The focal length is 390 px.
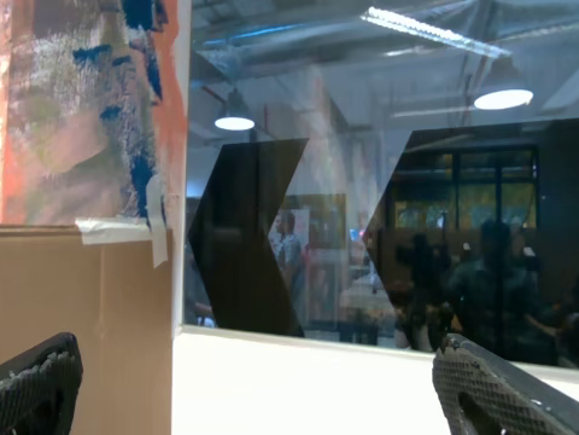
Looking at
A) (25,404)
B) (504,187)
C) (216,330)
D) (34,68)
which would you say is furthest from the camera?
(216,330)

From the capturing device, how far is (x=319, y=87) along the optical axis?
2.776 ft

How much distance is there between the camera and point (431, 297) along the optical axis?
29.82 inches

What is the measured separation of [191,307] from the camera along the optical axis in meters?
0.914

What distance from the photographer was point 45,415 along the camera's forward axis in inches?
3.14

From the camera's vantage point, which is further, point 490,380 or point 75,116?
point 75,116

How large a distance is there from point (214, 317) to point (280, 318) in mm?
163

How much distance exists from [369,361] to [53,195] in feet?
2.081

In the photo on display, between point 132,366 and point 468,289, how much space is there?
652 millimetres

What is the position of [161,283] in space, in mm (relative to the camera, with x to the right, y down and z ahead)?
(-282, 144, 835)

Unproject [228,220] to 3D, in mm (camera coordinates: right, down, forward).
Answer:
(-143, 7, 902)

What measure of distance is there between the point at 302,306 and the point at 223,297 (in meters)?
0.187

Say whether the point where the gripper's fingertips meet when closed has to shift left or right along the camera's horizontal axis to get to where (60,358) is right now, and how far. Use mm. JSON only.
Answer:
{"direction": "left", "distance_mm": 42}

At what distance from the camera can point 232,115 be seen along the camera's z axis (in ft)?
2.990

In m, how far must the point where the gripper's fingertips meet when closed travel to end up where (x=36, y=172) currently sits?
0.607

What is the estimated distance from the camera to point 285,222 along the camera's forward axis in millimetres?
856

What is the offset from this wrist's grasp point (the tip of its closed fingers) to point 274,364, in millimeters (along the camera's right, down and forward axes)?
(-24, 271, 720)

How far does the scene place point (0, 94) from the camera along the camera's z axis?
509mm

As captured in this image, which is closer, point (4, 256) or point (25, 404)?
point (25, 404)

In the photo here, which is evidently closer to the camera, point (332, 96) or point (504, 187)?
point (504, 187)

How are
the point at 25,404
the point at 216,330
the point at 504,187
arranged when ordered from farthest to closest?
the point at 216,330 → the point at 504,187 → the point at 25,404

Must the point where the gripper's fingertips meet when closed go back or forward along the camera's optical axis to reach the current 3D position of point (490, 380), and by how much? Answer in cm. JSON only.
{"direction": "back", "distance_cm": 2.0}

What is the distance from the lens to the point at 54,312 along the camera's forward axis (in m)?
0.577

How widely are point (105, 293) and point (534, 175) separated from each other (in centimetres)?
78.7

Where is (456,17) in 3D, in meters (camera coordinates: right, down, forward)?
(0.315, -0.379, 0.768)

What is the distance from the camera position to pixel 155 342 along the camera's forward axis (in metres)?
0.811

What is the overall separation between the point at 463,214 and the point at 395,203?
12.2cm
